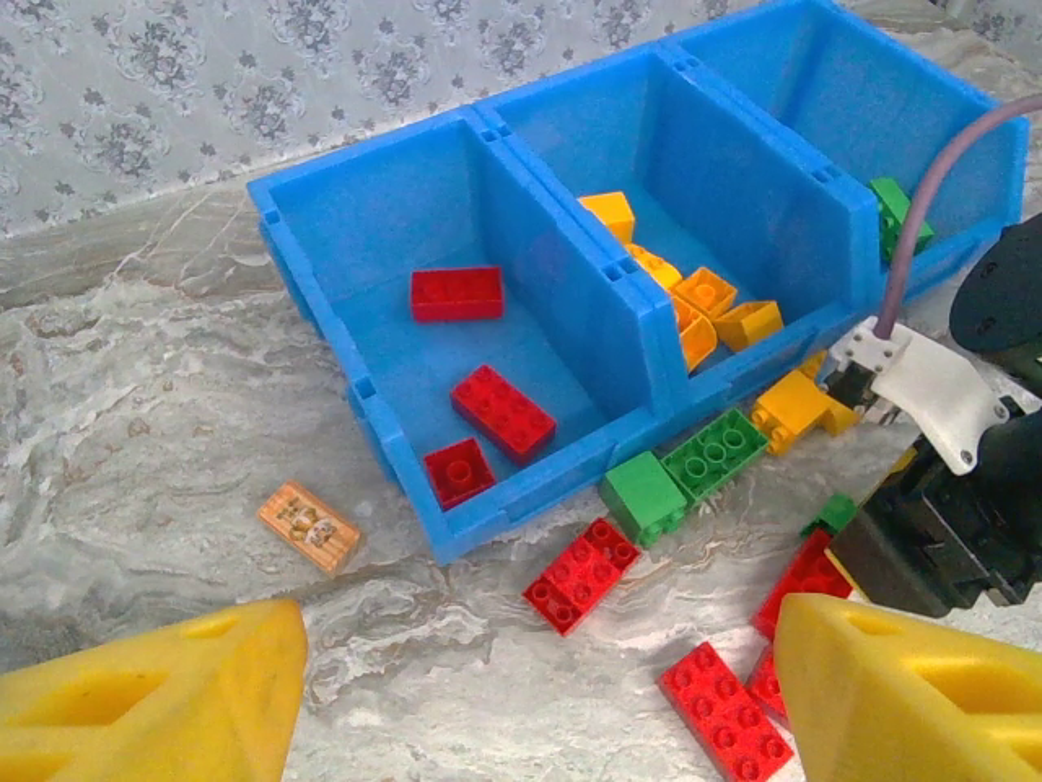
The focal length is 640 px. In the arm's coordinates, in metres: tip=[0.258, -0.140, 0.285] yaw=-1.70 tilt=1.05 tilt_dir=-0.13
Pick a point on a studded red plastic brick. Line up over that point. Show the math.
Studded red plastic brick: at (733, 729)
Going straight down, the gripper lands at: (532, 771)
Offset right in the picture: about 0.099 m
Offset up in the picture: about 0.018 m
Picture right, in the arm's axes = (cos(yaw), sin(yaw)) = (cos(-1.70), sin(-1.70)) = (-0.129, -0.992)
Picture up, in the arm's axes = (-sin(yaw), cos(yaw)) = (0.992, -0.129)
Move = offset right * picture right + offset up * picture up = 0.099 * (-0.129, -0.992) + 0.018 * (0.992, -0.129) = (0.005, -0.101) m
Target = tip + move = (0.258, -0.140) + (0.005, -0.101) = (0.263, -0.241) m
Length of the move = sqrt(0.005^2 + (-0.101)^2) = 0.101 m
Lined up to begin with (within 0.02 m)? 0.101 >= 0.02, so no
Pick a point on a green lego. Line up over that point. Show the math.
Green lego: at (642, 496)
Going straight down, the gripper lands at: (532, 771)
Offset right in the picture: about 0.061 m
Offset up in the picture: about 0.133 m
Picture right, in the arm's axes = (cos(yaw), sin(yaw)) = (cos(-1.70), sin(-1.70)) = (-0.129, -0.992)
Picture up, in the arm's axes = (-sin(yaw), cos(yaw)) = (0.992, -0.129)
Move = offset right * picture right + offset up * picture up = 0.061 * (-0.129, -0.992) + 0.133 * (0.992, -0.129) = (0.124, -0.078) m
Target = tip + move = (0.258, -0.140) + (0.124, -0.078) = (0.382, -0.218) m
Length of the move = sqrt(0.124^2 + (-0.078)^2) = 0.146 m
Lined up to begin with (within 0.02 m)? 0.146 >= 0.02, so no
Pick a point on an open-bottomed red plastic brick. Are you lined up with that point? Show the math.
Open-bottomed red plastic brick: at (458, 468)
Going straight down, the gripper lands at: (532, 771)
Offset right in the picture: about -0.043 m
Offset up in the picture: about 0.145 m
Picture right, in the arm's axes = (cos(yaw), sin(yaw)) = (cos(-1.70), sin(-1.70)) = (-0.129, -0.992)
Picture up, in the arm's axes = (-sin(yaw), cos(yaw)) = (0.992, -0.129)
Move = offset right * picture right + offset up * picture up = -0.043 * (-0.129, -0.992) + 0.145 * (0.992, -0.129) = (0.149, 0.024) m
Target = tip + move = (0.258, -0.140) + (0.149, 0.024) = (0.407, -0.116) m
Length of the move = sqrt(0.149^2 + 0.024^2) = 0.151 m
Lined up (within 0.02 m)? 0.151 >= 0.02, so no
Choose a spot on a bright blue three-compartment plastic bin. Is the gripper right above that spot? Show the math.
Bright blue three-compartment plastic bin: at (743, 129)
Going straight down, the gripper lands at: (532, 771)
Offset right in the picture: about 0.136 m
Offset up in the picture: about 0.353 m
Picture right, in the arm's axes = (cos(yaw), sin(yaw)) = (cos(-1.70), sin(-1.70)) = (-0.129, -0.992)
Picture up, in the arm's axes = (-sin(yaw), cos(yaw)) = (0.992, -0.129)
Move = offset right * picture right + offset up * picture up = 0.136 * (-0.129, -0.992) + 0.353 * (0.992, -0.129) = (0.333, -0.180) m
Target = tip + move = (0.258, -0.140) + (0.333, -0.180) = (0.591, -0.320) m
Length of the move = sqrt(0.333^2 + (-0.180)^2) = 0.379 m
Lined up (within 0.02 m)? 0.379 >= 0.02, so no
